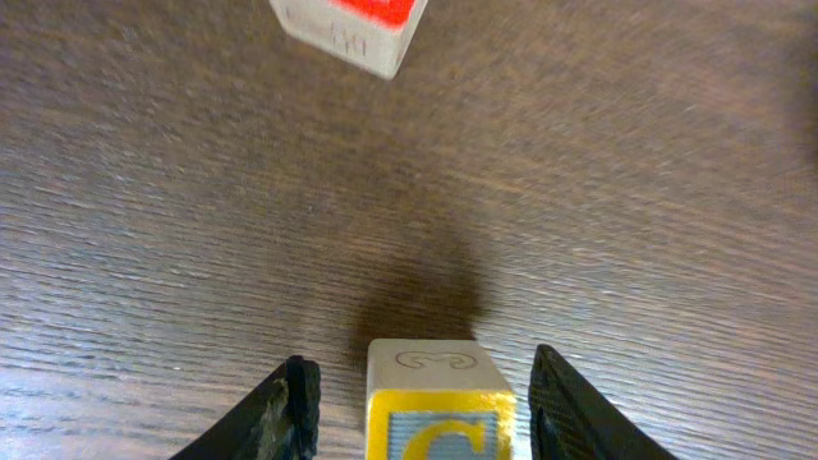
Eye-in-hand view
Q1. Please estimate the fingertips' distance from the block at column 439, row 390. I need it in centimeters.
A1. 1.6

